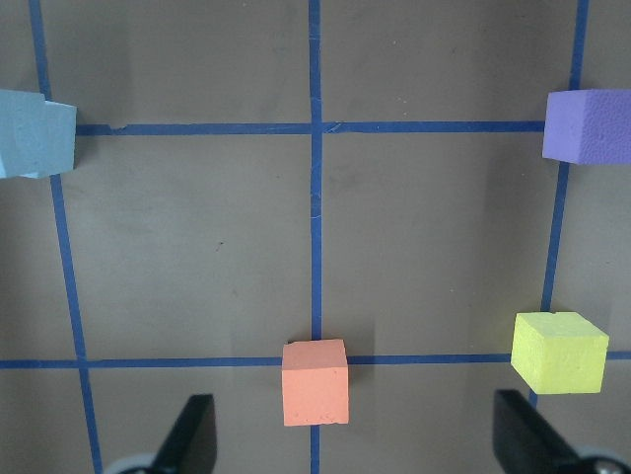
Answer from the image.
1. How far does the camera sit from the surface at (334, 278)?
18.2 inches
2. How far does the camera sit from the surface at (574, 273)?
18.3 inches
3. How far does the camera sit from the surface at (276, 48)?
16.0 inches
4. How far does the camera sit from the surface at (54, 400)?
19.3 inches
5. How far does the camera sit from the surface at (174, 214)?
17.4 inches
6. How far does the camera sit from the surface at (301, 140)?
16.8 inches
